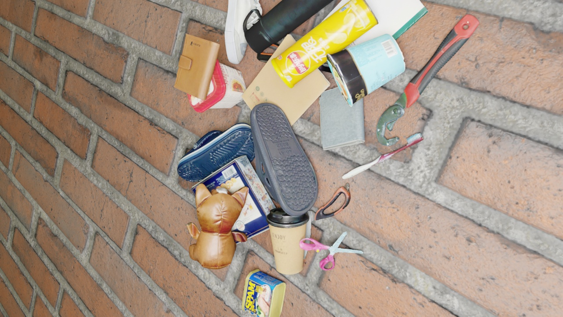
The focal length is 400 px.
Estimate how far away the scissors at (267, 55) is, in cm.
92.4
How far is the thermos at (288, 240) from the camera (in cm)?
88.6
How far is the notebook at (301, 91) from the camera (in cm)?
91.6
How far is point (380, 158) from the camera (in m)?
0.80
